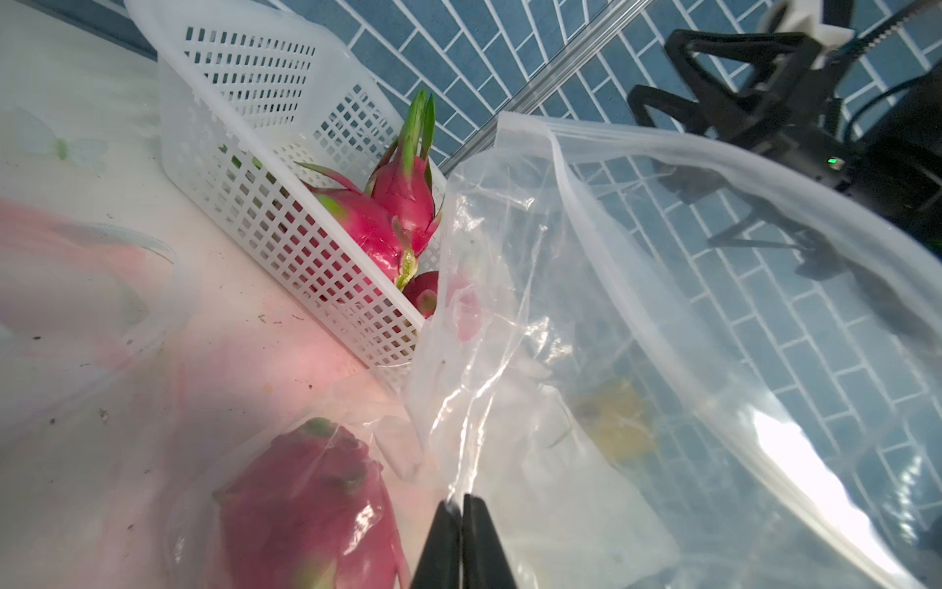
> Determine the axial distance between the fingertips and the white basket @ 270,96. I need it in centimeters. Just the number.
31.4
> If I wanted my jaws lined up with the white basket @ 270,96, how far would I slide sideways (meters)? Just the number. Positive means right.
-0.185
